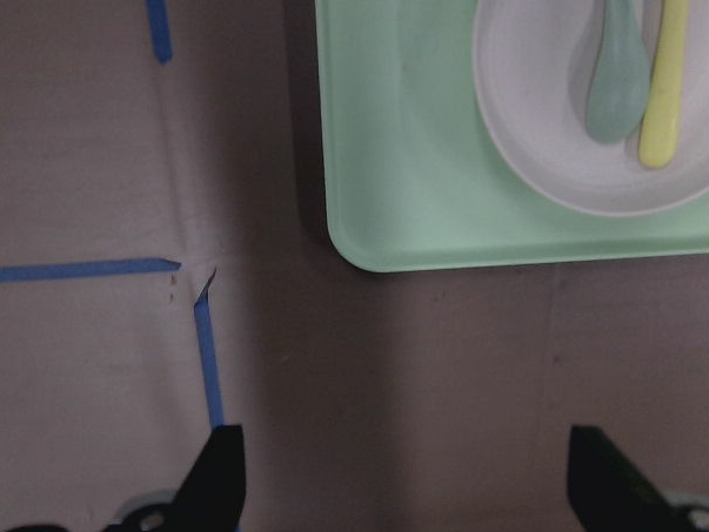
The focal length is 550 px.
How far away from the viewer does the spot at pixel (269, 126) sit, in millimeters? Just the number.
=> 315
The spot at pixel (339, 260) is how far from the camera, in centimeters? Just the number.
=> 34.7
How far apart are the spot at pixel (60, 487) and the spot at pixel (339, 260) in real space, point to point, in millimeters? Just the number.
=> 254
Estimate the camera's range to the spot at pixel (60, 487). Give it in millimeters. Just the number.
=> 378
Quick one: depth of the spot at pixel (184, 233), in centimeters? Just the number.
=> 33.0
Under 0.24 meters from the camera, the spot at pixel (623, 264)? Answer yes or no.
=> No
